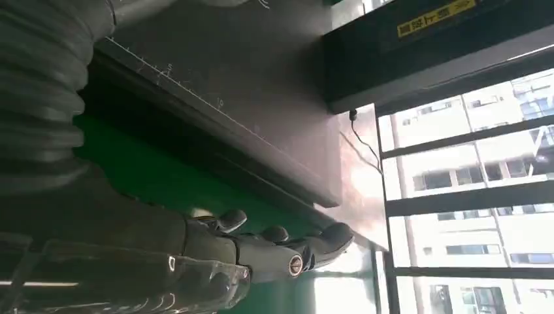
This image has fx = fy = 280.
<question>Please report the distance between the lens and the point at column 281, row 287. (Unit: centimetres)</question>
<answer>34.3</answer>
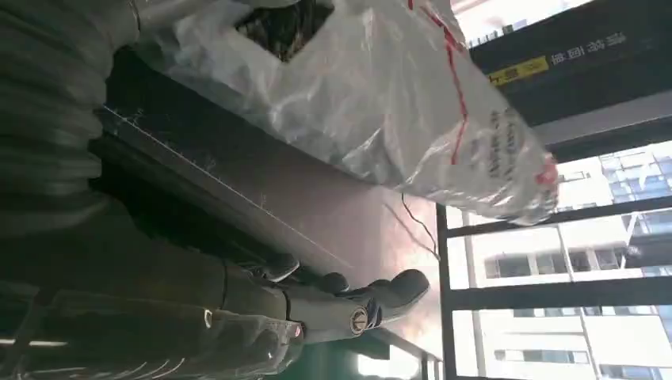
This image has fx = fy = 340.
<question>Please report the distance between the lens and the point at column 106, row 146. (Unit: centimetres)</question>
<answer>16.7</answer>
